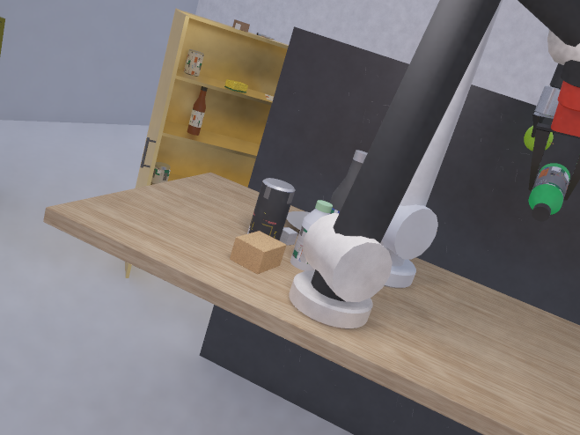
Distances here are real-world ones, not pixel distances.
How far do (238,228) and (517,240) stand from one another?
0.819 m

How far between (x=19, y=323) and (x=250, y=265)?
123.2 cm

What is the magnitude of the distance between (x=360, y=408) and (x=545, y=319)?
78.6 cm

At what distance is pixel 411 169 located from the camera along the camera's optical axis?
0.826 meters

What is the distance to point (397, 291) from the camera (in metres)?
1.083

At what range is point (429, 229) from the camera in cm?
108.5

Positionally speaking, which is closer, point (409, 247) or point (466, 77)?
point (466, 77)

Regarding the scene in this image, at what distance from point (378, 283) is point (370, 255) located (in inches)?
2.15

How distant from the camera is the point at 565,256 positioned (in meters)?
1.472

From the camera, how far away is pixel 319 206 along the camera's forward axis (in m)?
1.018

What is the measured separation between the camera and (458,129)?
1.516 metres

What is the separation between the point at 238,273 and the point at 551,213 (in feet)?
1.851

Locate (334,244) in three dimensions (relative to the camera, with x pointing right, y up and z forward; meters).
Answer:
(0.067, -0.041, 0.848)

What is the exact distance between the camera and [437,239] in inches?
62.66

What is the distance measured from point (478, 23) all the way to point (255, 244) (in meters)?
0.494

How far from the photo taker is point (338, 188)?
1.067m

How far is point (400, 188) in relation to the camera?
2.729 feet

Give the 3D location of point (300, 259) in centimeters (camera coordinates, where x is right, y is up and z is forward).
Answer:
(2.0, -7.8, 103.6)

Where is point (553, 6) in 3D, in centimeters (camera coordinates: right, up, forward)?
(37.8, 30.3, 78.9)
